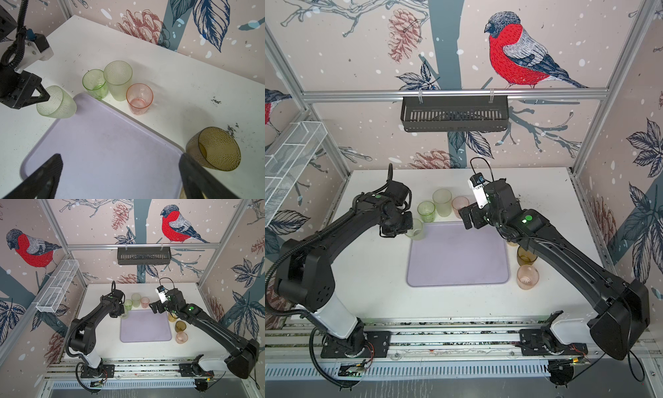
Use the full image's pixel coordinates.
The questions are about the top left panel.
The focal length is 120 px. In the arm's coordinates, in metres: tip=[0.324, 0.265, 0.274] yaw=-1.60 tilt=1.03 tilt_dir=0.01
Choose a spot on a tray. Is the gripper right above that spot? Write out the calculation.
Tray: pixel (108, 151)
Spot straight below the gripper: (127, 167)
Gap right in the picture ≈ -0.054 m
Gap up in the picture ≈ 0.034 m
Picture right, in the arm's axes = (cos(yaw), sin(yaw)) = (cos(-1.60), sin(-1.60)) = (-0.029, -1.000)
Picture up, in the arm's axes = (-sin(yaw), cos(yaw)) = (1.000, -0.029)
Move = gap right × picture right + gap up × picture up = -0.054 × (-0.029, -1.000) + 0.034 × (1.000, -0.029) = (0.036, 0.053) m
New position = tip + move = (0.324, 0.265) + (0.036, 0.053) = (0.360, 0.318) m
Length of the move = √(0.036² + 0.053²) = 0.064 m
Lined up (within 0.02 m)? 0.064 ≥ 0.02, so no
